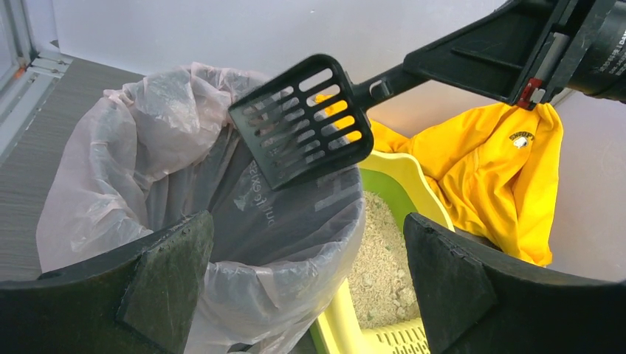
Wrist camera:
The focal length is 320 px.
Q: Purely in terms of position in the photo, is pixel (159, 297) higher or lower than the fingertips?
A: lower
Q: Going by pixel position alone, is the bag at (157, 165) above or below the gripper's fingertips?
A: above
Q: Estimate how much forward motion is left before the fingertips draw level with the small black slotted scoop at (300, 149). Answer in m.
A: 0.132 meters
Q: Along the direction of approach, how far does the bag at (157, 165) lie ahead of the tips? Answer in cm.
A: 11.8 centimeters
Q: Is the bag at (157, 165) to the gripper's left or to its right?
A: left
